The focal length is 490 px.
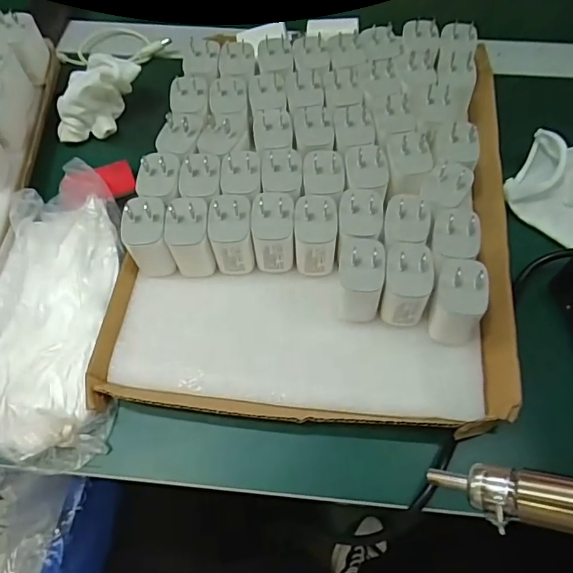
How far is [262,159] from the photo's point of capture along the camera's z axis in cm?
36.0

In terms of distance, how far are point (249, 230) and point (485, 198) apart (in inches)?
7.66

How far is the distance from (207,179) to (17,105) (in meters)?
0.21

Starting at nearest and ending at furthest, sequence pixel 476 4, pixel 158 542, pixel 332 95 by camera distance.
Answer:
1. pixel 332 95
2. pixel 158 542
3. pixel 476 4

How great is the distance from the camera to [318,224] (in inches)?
13.18

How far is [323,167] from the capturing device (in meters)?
0.36

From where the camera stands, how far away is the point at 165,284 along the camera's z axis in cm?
36.8

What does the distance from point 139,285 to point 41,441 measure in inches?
4.86

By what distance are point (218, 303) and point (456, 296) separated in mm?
164

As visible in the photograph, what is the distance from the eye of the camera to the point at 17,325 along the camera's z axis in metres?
0.35

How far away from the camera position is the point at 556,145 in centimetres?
39.2

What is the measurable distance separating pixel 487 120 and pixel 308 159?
0.583 feet

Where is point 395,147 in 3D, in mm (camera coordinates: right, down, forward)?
(81, -104, 365)

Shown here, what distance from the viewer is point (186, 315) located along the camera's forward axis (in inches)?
13.90

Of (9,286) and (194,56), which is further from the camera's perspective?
(194,56)

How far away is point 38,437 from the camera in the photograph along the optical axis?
30.6 cm

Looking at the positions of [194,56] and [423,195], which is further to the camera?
[194,56]

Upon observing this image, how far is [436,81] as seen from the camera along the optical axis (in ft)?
1.30

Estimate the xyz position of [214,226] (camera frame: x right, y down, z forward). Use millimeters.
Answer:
(-50, -41, 337)

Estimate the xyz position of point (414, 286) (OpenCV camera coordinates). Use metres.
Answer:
(0.080, 0.000, 0.308)

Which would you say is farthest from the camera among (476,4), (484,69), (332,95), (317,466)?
(476,4)

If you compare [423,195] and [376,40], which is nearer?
[423,195]

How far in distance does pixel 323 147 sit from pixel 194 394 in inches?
8.04
